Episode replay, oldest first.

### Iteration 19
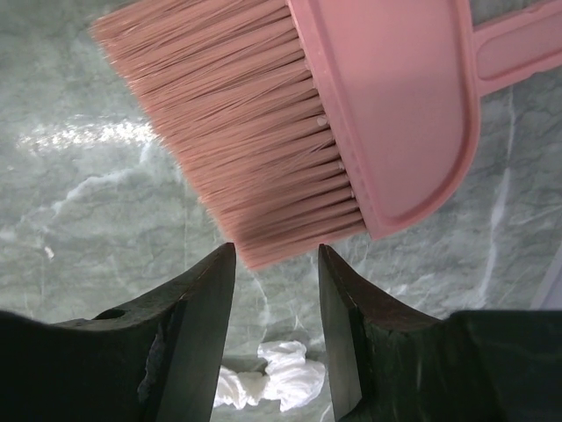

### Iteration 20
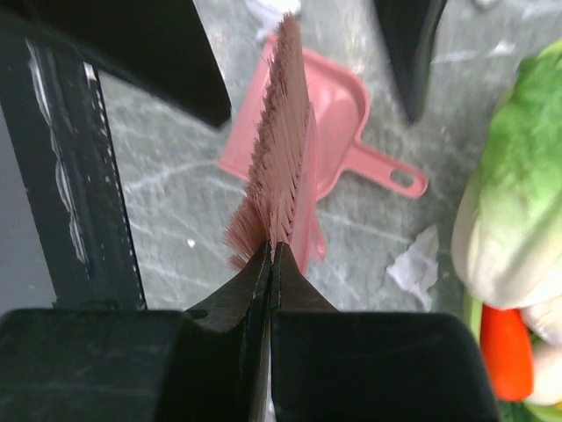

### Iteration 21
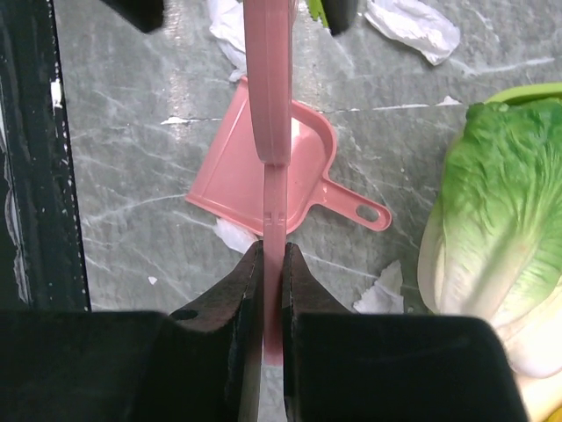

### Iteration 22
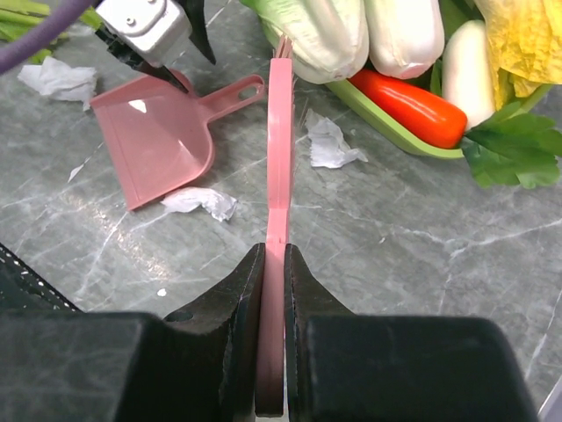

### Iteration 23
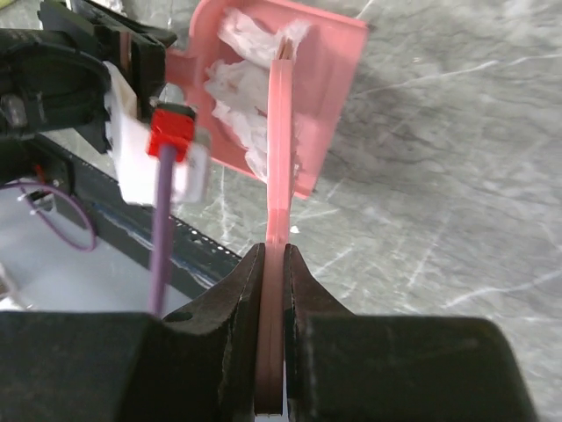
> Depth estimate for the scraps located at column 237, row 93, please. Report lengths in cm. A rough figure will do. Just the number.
30
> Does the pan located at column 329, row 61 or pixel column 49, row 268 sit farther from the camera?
pixel column 49, row 268
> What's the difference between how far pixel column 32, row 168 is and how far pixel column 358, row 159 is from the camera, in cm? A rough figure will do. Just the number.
22
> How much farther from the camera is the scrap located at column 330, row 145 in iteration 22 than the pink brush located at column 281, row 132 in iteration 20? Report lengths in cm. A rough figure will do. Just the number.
26
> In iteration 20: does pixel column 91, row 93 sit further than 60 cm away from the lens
No.
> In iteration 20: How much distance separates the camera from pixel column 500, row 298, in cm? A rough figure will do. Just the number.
25
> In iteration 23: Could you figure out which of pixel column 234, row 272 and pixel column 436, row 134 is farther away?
pixel column 436, row 134
